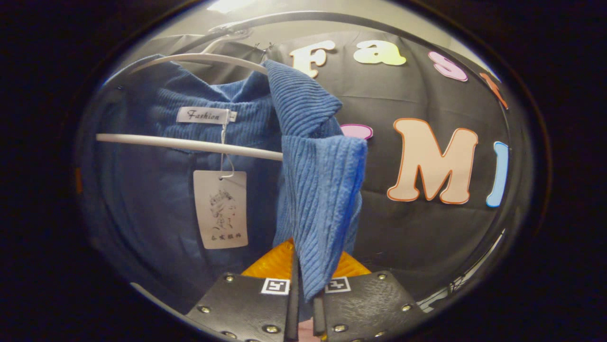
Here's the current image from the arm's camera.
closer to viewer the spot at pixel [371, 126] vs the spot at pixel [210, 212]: The spot at pixel [210, 212]
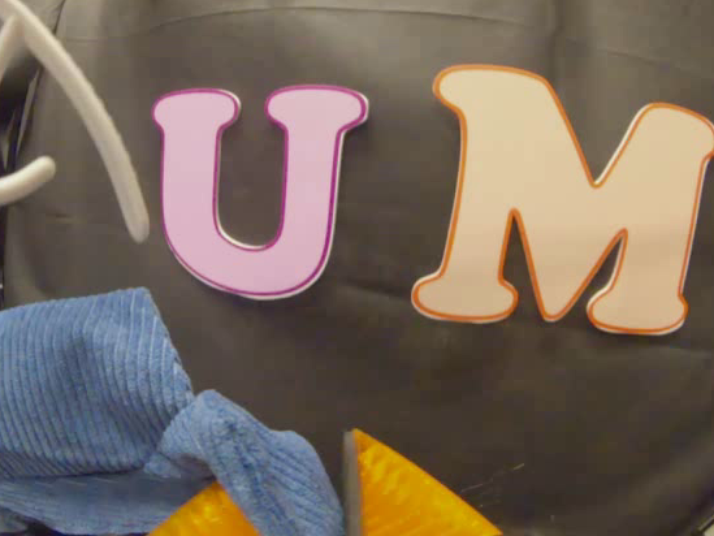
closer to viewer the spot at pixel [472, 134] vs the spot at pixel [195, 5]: The spot at pixel [472, 134]
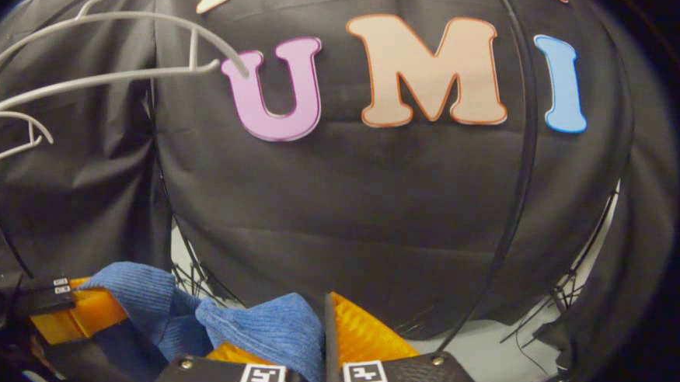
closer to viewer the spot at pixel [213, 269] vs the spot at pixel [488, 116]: The spot at pixel [488, 116]
